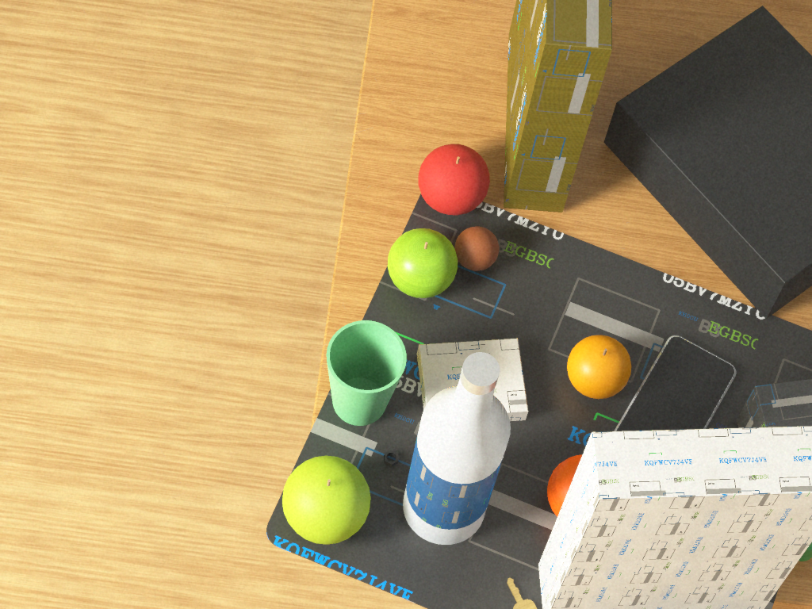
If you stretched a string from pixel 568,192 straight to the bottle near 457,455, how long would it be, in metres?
0.4

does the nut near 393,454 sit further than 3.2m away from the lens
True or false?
false

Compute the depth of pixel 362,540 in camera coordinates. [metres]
2.0

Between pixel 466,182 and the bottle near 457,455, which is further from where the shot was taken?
pixel 466,182

